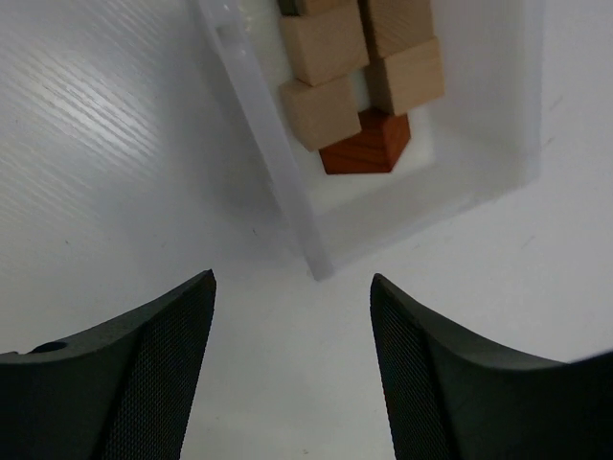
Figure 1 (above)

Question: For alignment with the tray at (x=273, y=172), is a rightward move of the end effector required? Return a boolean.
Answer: False

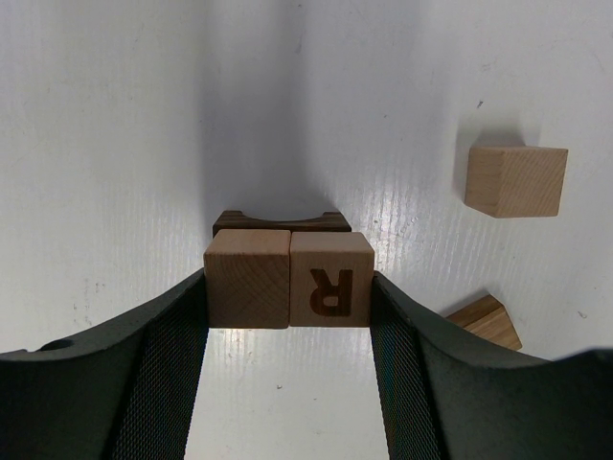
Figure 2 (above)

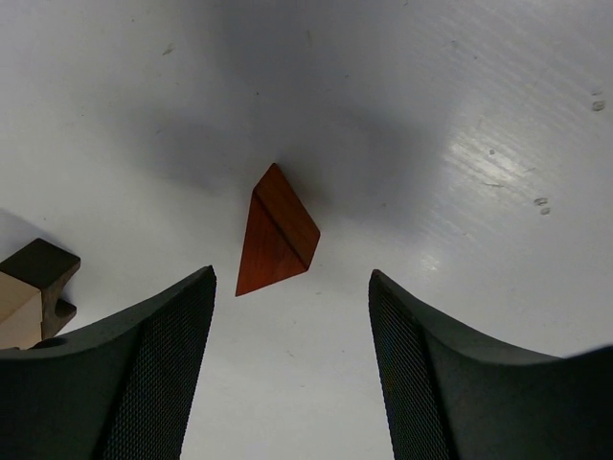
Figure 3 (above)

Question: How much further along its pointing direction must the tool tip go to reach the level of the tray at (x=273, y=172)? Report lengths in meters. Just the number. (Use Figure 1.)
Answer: 0.088

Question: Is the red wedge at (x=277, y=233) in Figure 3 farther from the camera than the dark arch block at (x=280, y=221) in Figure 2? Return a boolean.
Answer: False

